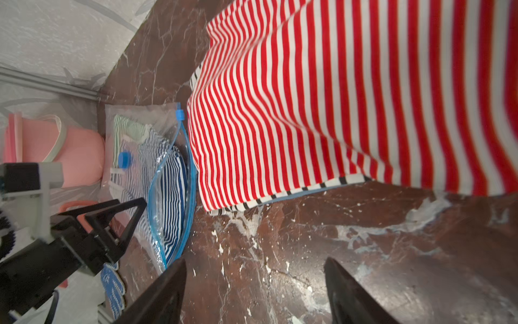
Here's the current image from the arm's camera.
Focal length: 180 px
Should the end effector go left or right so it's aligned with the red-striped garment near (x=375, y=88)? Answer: Right.
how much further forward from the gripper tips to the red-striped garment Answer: 6.8 centimetres.
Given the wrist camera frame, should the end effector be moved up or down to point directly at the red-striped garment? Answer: Up.
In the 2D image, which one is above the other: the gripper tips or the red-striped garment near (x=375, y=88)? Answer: The red-striped garment near (x=375, y=88).
